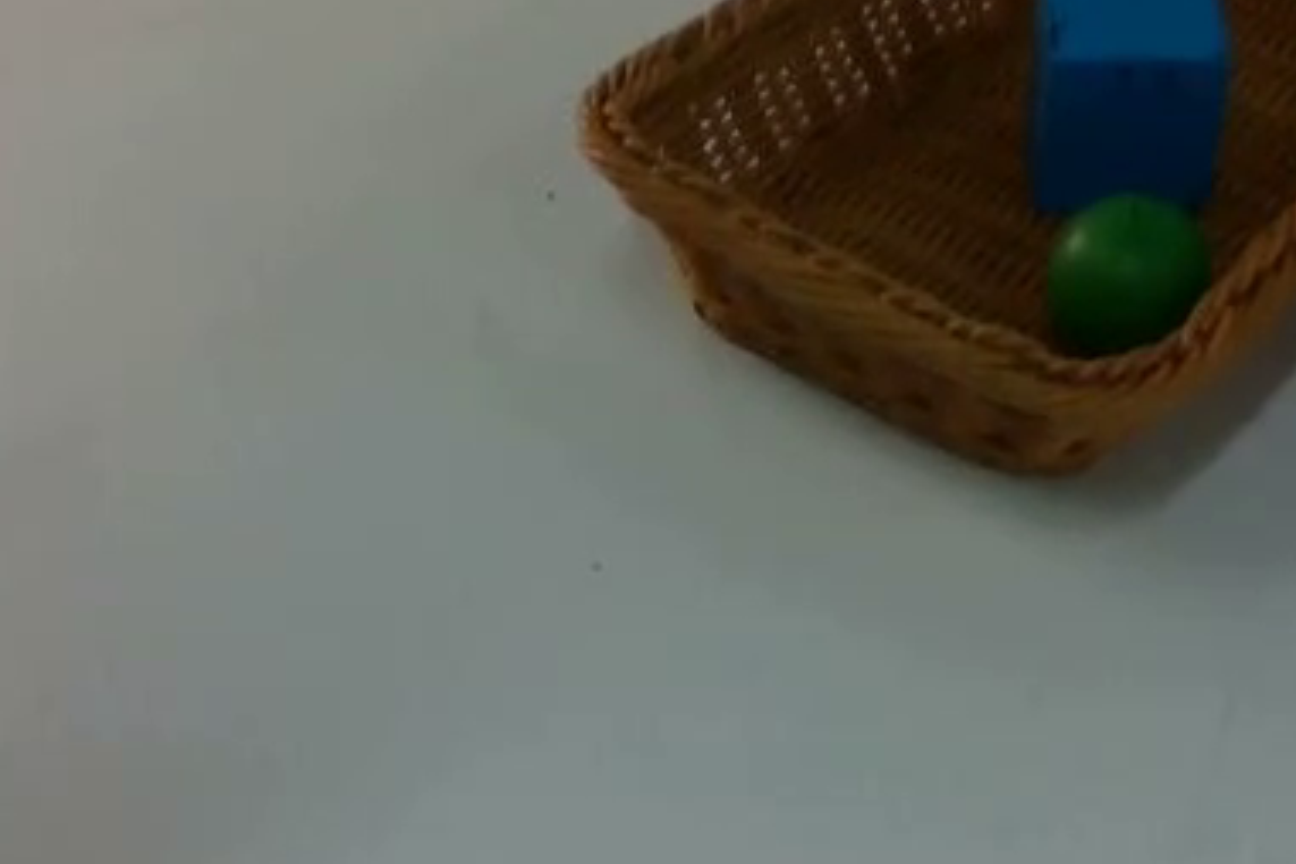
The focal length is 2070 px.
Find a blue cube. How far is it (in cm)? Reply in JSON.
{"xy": [1134, 32], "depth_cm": 57.8}
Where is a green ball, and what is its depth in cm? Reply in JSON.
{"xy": [1134, 260], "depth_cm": 54.3}
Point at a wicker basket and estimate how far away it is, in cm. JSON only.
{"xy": [814, 141], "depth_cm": 63.1}
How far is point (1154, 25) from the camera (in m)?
0.579
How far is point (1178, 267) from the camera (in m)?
0.545
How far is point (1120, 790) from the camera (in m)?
0.490
